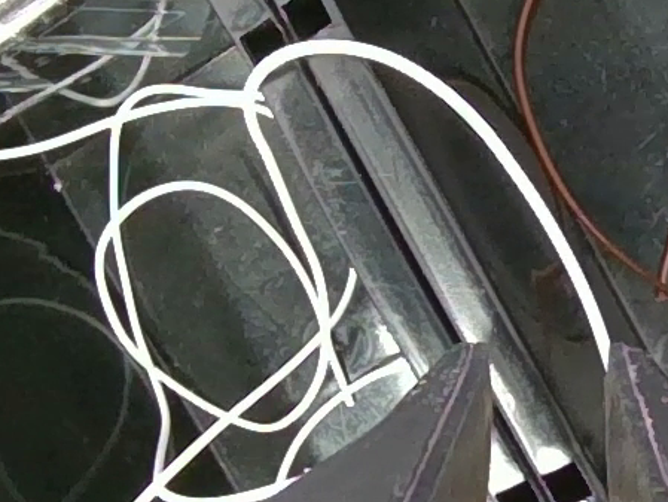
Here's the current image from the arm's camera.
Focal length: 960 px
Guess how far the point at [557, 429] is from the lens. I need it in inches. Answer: 6.2 inches
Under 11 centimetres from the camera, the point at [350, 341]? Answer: no
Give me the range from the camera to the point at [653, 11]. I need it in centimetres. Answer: 21.0 centimetres
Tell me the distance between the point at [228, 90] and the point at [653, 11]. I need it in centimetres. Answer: 10.4 centimetres
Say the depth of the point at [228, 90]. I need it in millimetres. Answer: 244 millimetres
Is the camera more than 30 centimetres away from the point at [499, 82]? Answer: no
